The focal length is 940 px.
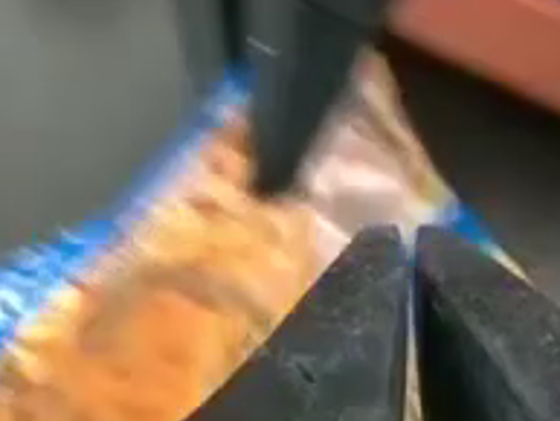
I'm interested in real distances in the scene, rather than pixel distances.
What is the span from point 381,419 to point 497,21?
0.850 ft

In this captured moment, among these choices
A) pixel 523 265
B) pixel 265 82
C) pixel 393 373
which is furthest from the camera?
pixel 523 265

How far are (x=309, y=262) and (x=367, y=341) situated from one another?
10.2 centimetres

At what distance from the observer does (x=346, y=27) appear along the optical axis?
0.594 ft

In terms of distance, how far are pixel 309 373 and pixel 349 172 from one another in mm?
119

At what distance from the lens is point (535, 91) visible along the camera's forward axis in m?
0.319

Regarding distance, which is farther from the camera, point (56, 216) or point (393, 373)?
point (56, 216)

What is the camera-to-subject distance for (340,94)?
0.185 m

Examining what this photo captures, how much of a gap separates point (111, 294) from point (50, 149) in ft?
0.502

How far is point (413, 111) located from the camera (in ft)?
1.089

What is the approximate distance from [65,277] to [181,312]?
0.073ft

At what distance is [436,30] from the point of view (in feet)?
1.066

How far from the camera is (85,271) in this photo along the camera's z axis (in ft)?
0.581

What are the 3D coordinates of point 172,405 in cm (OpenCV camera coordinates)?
(-1.9, 3.4, 17.5)

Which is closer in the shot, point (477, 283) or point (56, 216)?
point (477, 283)

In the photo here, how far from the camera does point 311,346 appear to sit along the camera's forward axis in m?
0.076

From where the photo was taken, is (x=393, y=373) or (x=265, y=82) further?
(x=265, y=82)

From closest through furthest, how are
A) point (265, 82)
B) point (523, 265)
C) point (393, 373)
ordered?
1. point (393, 373)
2. point (265, 82)
3. point (523, 265)

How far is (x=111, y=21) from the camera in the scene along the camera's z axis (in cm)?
35.9

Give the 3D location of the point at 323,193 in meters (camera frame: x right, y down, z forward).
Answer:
(0.009, -0.004, 0.185)

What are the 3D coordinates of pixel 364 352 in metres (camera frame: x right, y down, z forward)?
(0.007, 0.011, 0.074)

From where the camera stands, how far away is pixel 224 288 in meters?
0.179
